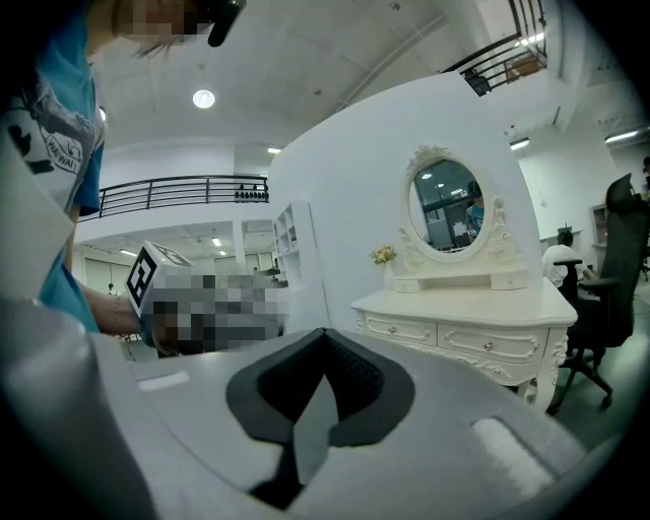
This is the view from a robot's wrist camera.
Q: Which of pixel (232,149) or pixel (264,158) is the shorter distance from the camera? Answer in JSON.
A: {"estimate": "pixel (232,149)"}
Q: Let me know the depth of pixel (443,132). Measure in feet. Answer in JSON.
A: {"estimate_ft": 2.0}
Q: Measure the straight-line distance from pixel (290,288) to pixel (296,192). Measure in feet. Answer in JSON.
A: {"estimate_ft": 4.7}
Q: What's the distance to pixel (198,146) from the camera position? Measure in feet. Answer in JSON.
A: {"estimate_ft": 9.8}
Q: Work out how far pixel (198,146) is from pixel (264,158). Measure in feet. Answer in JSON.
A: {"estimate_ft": 6.5}
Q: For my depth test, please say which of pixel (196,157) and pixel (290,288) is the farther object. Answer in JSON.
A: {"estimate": "pixel (196,157)"}
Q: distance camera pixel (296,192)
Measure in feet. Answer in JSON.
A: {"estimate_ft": 7.4}
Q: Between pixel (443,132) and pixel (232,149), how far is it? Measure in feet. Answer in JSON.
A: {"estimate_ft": 16.3}
